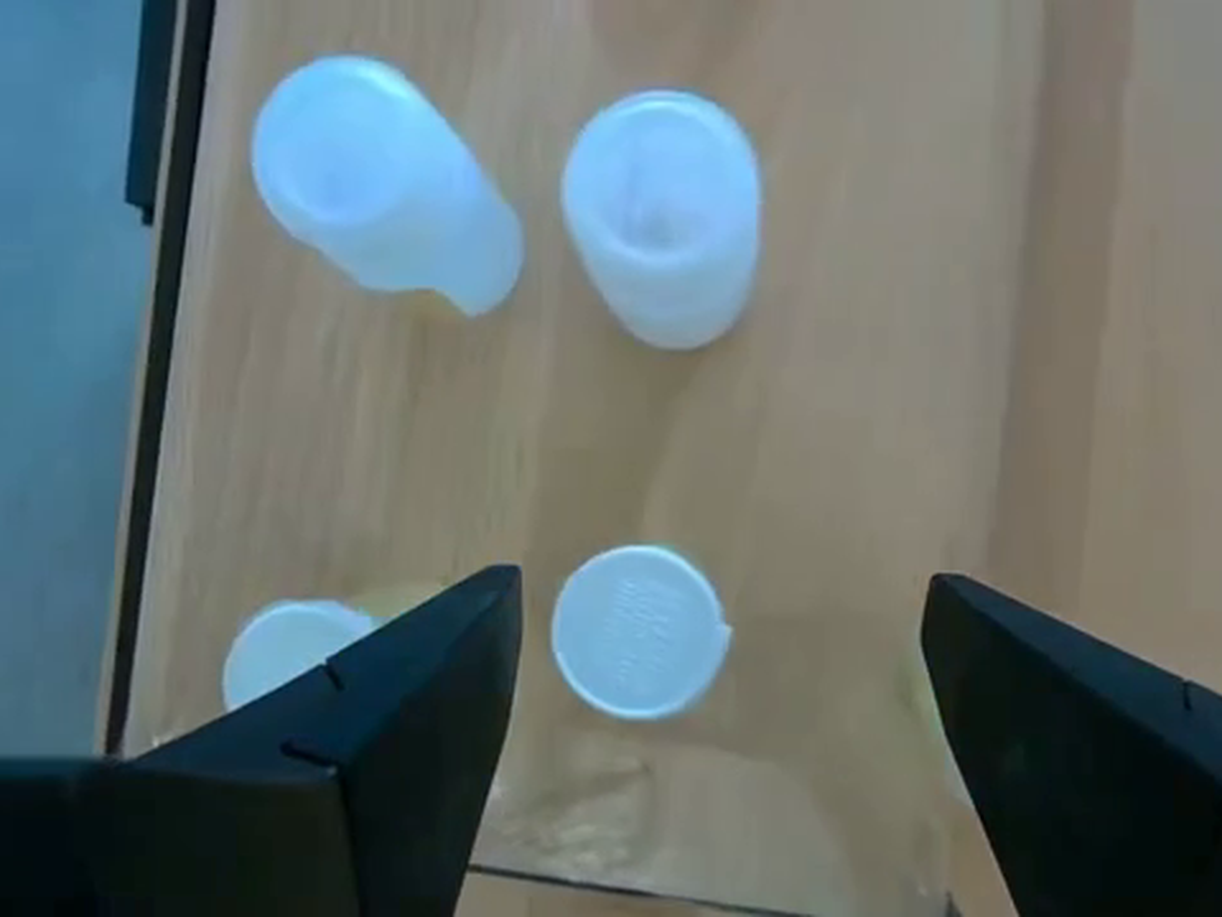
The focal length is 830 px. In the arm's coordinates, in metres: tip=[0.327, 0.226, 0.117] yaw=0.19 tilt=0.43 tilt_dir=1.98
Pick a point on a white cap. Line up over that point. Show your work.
White cap: at (640, 632)
Where the gripper would land: (729, 596)
Gap right in the picture ≈ -0.014 m
Gap up in the picture ≈ -0.005 m
Picture right, in the arm's axes = (cos(yaw), sin(yaw)) = (cos(0.19), sin(0.19)) = (0.982, 0.189)
Picture up, in the arm's axes = (-sin(yaw), cos(yaw)) = (-0.189, 0.982)
Move = gap right × picture right + gap up × picture up = -0.014 × (0.982, 0.189) + (-0.005) × (-0.189, 0.982) = (-0.013, -0.008) m
New position = tip + move = (0.327, 0.226) + (-0.013, -0.008) = (0.314, 0.218) m
Distance to move = √((-0.013)² + (-0.008)²) = 0.015 m
Lined up before the move (within 0.02 m)? 0.015 < 0.02, so yes
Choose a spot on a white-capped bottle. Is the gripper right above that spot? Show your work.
White-capped bottle: at (380, 194)
Where the gripper would land: (729, 596)
Gap right in the picture ≈ -0.057 m
Gap up in the picture ≈ 0.065 m
Picture right, in the arm's axes = (cos(yaw), sin(yaw)) = (cos(0.19), sin(0.19)) = (0.982, 0.189)
Picture up, in the arm's axes = (-sin(yaw), cos(yaw)) = (-0.189, 0.982)
Move = gap right × picture right + gap up × picture up = -0.057 × (0.982, 0.189) + 0.065 × (-0.189, 0.982) = (-0.068, 0.053) m
New position = tip + move = (0.327, 0.226) + (-0.068, 0.053) = (0.259, 0.279) m
Distance to move = √((-0.068)² + 0.053²) = 0.086 m
Lined up (within 0.02 m)? 0.086 ≥ 0.02, so no
